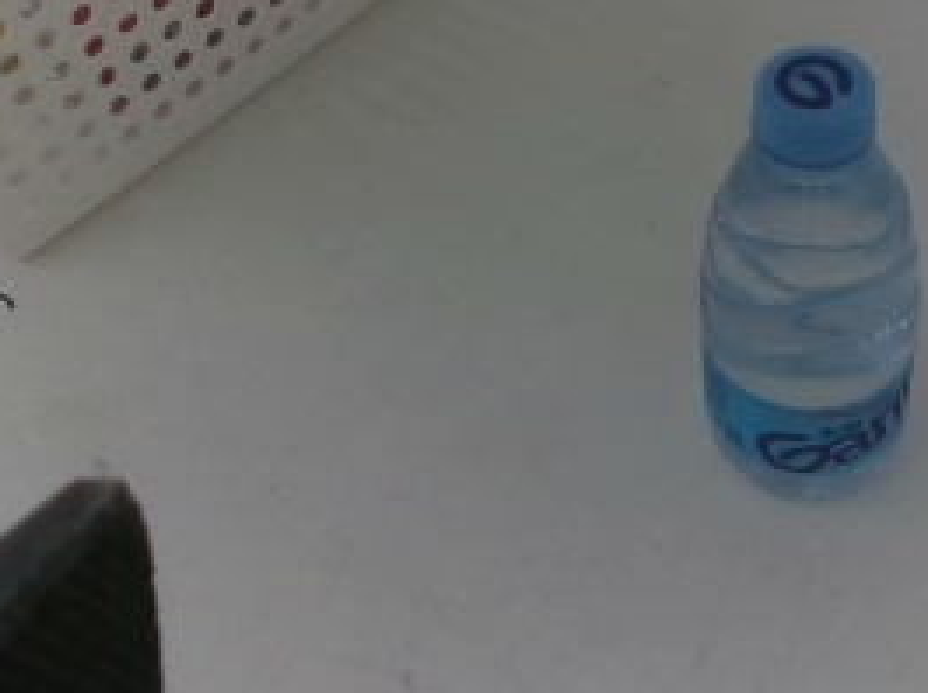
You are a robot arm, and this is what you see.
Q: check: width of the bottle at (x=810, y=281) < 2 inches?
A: no
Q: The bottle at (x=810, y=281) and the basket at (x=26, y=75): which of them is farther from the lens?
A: the basket
